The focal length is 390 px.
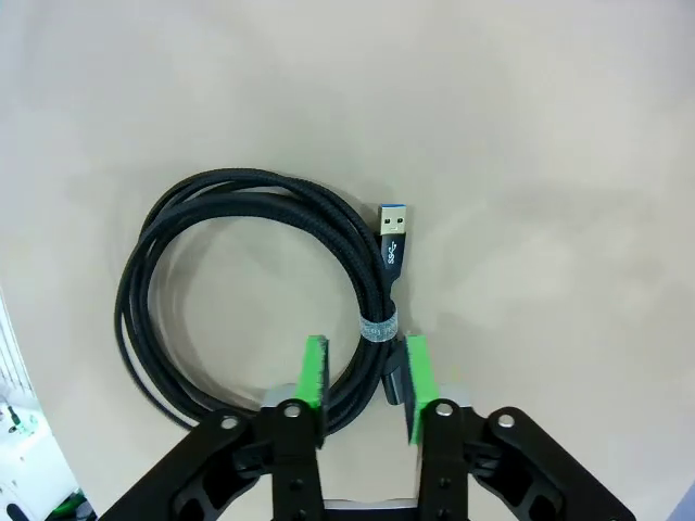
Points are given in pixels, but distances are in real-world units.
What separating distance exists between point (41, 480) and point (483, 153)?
69.2 centimetres

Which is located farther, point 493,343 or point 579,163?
point 493,343

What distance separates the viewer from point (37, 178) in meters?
0.188

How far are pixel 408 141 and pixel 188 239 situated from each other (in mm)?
117

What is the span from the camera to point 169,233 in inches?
6.93

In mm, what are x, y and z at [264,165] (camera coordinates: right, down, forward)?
(-39, -47, 172)

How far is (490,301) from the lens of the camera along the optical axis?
17.9 centimetres

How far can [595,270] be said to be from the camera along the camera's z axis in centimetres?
16.8

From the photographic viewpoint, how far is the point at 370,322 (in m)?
0.168

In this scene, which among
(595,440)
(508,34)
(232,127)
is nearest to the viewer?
(508,34)

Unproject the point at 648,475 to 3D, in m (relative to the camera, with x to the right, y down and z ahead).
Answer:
(0.231, 0.161, 0.206)

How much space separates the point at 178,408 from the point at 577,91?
267 mm

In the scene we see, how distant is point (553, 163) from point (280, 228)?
12.9 cm

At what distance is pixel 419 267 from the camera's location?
0.585ft

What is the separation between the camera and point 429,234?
17.3 centimetres

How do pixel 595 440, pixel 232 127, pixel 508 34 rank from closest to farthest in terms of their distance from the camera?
pixel 508 34
pixel 232 127
pixel 595 440

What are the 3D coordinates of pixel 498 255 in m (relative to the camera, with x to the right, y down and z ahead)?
(0.069, -0.006, 0.172)

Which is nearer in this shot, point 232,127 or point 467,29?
point 467,29

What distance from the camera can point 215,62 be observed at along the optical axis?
0.159m

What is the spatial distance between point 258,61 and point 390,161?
0.248 ft

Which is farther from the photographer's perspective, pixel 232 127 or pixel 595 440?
pixel 595 440

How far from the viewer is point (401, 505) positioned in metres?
0.078

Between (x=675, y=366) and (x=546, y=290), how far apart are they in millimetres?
119
